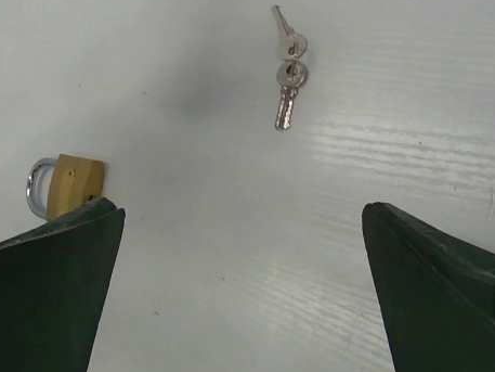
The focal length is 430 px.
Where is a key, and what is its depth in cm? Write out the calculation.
Position in the image: (291, 75)
Endpoints: (290, 126), (293, 59)
Size in pixels = sqrt((293 - 290)**2 + (126 - 59)**2) = 67 px
Real size ~ 4.3 cm
Distance from the camera = focal length * real size / size in pixels = 430 * 4.3 / 67 = 27.6 cm
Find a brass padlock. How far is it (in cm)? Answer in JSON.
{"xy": [78, 176], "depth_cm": 35.3}
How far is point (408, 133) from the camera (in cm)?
22.8
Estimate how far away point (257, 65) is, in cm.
28.9
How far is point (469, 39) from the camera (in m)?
0.218
